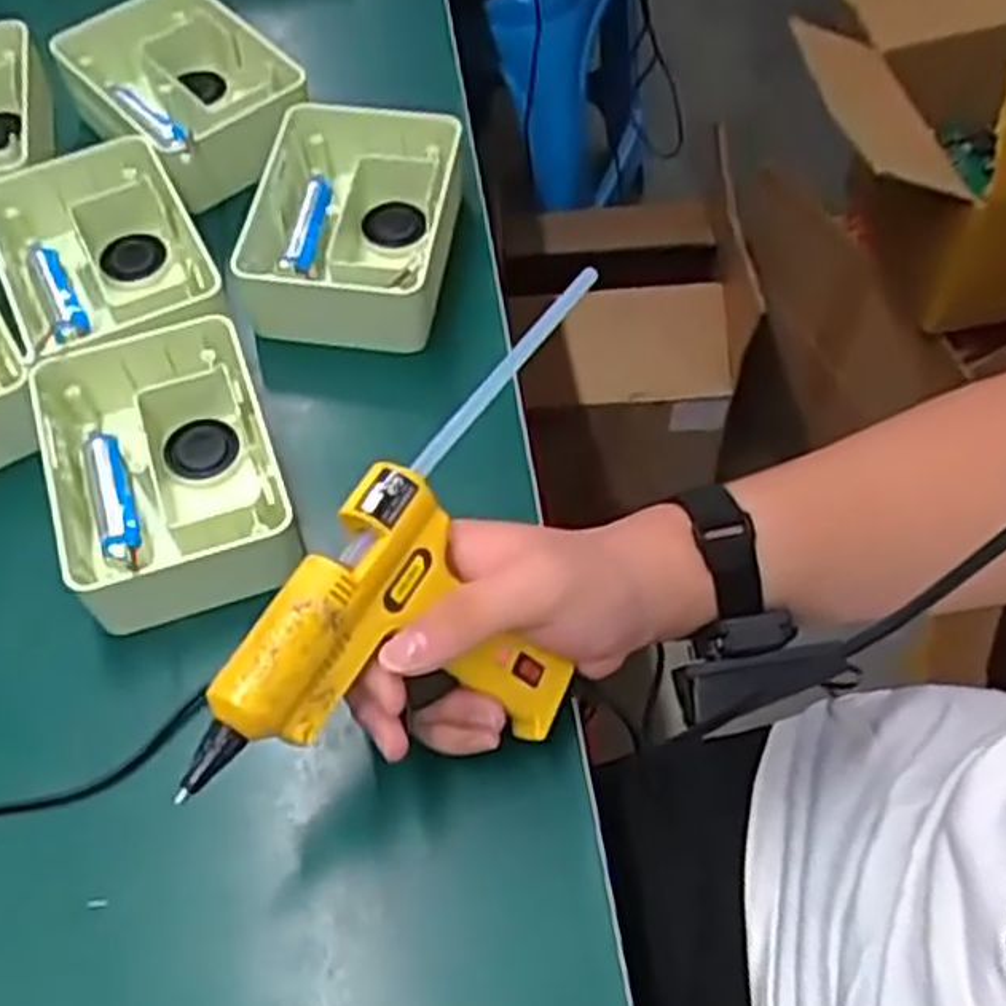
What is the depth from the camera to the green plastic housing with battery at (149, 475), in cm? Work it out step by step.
Opposite edges: (110, 341), (197, 615)
Real span across the line of sight ~ 14.3 cm
Apparent span = sqrt((197 - 110)**2 + (615 - 341)**2) = 287 px
Focal length ~ 1030 px
Depth = focal length * real span / apparent span = 1030 * 14.3 / 287 = 51.3 cm
